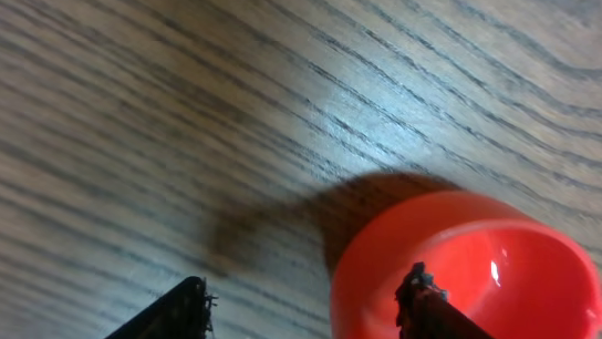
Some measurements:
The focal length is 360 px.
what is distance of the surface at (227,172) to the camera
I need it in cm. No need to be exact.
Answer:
Around 10cm.
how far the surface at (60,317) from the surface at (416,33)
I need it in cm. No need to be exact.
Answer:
Around 13cm.
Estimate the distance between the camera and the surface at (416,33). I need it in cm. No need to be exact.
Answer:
Around 10cm.
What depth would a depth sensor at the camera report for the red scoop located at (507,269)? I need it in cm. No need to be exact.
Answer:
Around 11cm.
